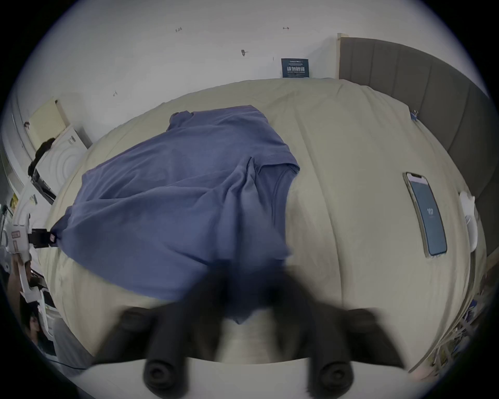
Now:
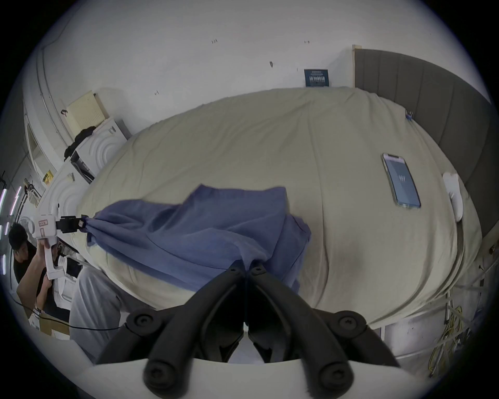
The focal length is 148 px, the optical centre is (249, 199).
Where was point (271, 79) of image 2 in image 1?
[243, 70]
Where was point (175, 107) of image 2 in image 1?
[135, 109]
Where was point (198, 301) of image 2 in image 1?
on the gripper
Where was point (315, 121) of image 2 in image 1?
[308, 119]
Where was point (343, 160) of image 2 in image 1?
[362, 187]
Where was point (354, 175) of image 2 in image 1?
[380, 213]
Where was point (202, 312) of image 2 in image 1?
on the gripper
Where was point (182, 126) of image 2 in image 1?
[134, 132]
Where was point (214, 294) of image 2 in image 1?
on the gripper
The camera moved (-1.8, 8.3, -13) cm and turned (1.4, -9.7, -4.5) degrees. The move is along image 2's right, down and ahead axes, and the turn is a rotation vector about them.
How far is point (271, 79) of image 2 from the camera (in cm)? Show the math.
In image 1: (243, 70)
Lens distortion: too large to triangulate
Depth ≈ 82.4 cm
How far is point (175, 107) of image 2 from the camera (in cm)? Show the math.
In image 1: (135, 109)
Lens distortion: too large to triangulate
Depth ≈ 103.9 cm
